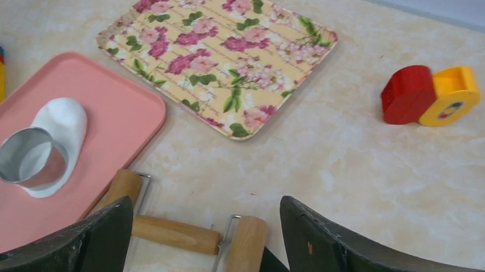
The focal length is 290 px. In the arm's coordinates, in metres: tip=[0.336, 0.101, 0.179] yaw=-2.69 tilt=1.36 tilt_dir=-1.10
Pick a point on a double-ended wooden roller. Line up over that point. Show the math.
Double-ended wooden roller: at (171, 233)
Going straight down, the gripper lands at: (227, 259)
Error right in the picture ≈ -0.052 m
Error up in the picture ≈ 0.022 m
Picture right, in the arm's axes = (cos(yaw), sin(yaw)) = (cos(-2.69), sin(-2.69)) = (-0.900, -0.436)
Picture up, in the arm's axes = (-sin(yaw), cos(yaw)) = (0.436, -0.900)
Move = error right · picture right + error up · picture up = -0.052 · (-0.900, -0.436) + 0.022 · (0.436, -0.900) = (0.056, 0.003) m
Goal = tip + move = (0.336, 0.101) + (0.056, 0.003) = (0.392, 0.104) m
Distance to move = √(0.056² + 0.003²) = 0.056 m
Already lined up (within 0.02 m)? 0.056 ≥ 0.02, so no
